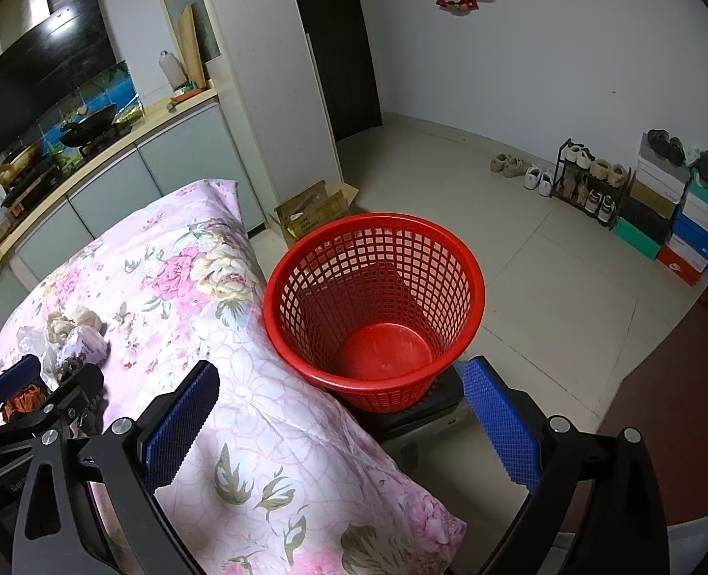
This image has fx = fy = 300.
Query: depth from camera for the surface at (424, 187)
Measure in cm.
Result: About 152 centimeters.
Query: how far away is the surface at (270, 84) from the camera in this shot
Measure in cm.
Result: About 84 centimeters.
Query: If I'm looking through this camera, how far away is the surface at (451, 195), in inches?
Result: About 57 inches.
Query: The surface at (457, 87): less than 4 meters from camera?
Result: Yes.
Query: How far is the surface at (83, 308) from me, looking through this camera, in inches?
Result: About 10 inches.
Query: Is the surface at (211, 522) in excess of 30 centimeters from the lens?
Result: No.
